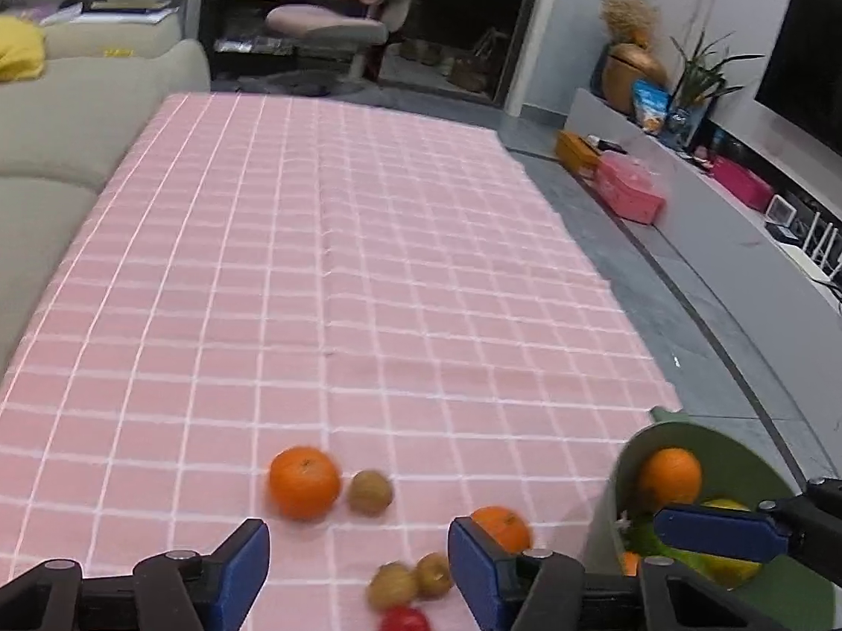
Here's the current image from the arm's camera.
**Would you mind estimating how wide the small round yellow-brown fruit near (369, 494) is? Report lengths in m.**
Approximately 0.028 metres.

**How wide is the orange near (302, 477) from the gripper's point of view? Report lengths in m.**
0.041 metres wide.

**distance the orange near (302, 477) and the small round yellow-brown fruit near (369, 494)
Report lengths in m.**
About 0.044 metres apart.

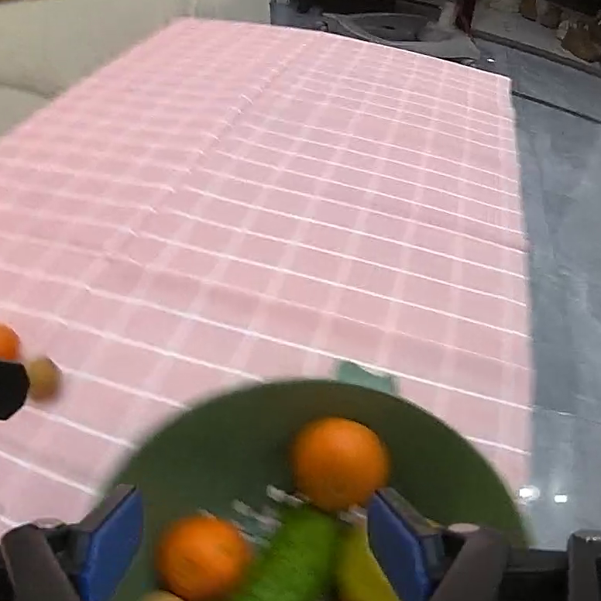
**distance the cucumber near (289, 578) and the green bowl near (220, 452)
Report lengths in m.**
About 0.075 metres apart.

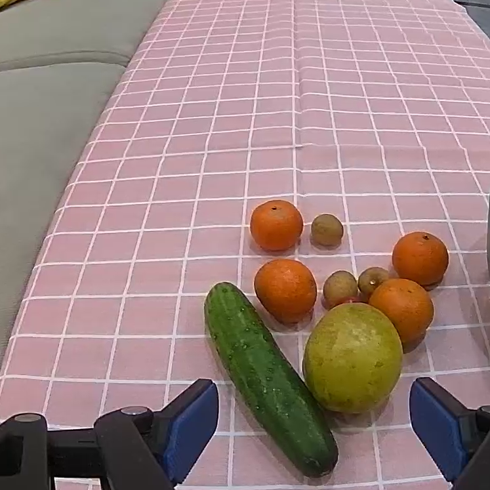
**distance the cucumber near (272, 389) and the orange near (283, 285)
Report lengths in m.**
About 0.078 metres apart.

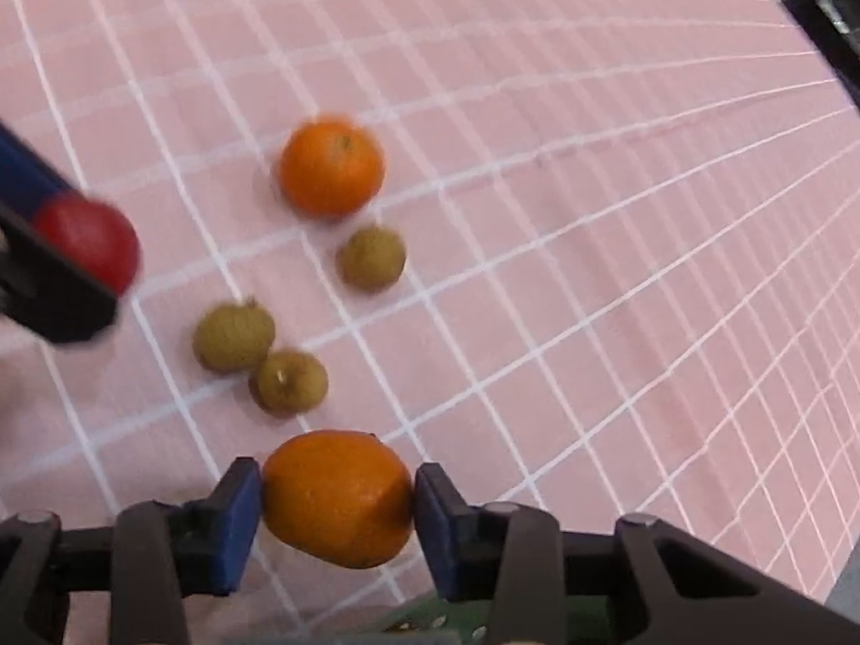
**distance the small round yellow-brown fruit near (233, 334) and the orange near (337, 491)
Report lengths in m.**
About 0.092 metres apart.

